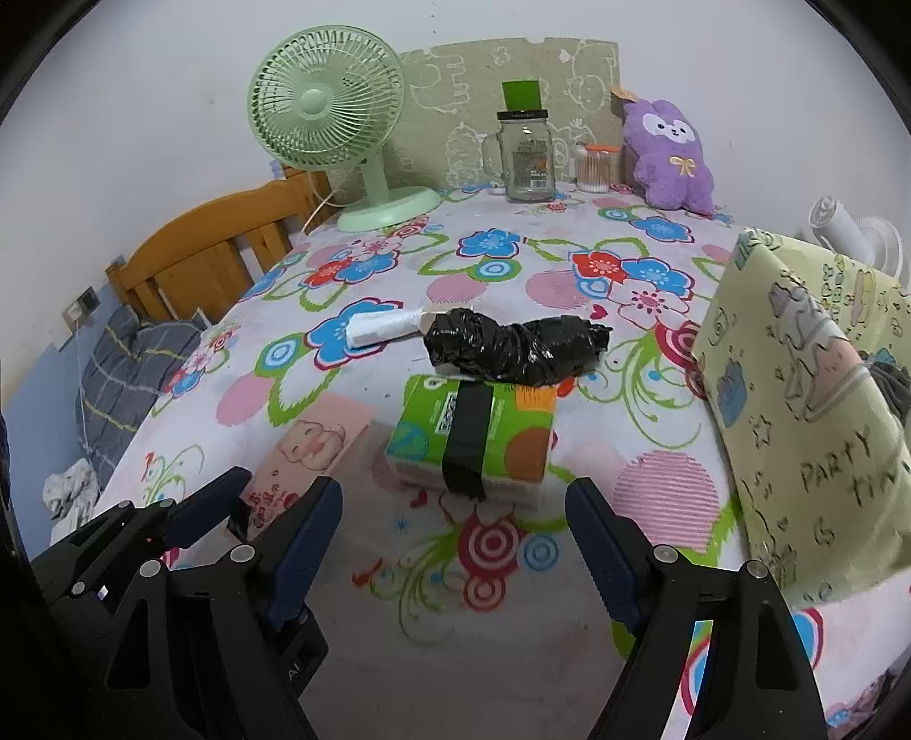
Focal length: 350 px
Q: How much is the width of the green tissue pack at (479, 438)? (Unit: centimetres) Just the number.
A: 7.1
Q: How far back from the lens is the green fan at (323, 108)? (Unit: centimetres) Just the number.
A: 29.5
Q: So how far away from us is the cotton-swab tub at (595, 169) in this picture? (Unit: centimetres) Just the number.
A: 43.3
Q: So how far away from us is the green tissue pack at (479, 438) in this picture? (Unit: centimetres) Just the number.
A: 15.3
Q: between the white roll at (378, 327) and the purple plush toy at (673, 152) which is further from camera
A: purple plush toy
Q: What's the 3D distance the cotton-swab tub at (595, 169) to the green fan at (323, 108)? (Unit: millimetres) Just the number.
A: 399
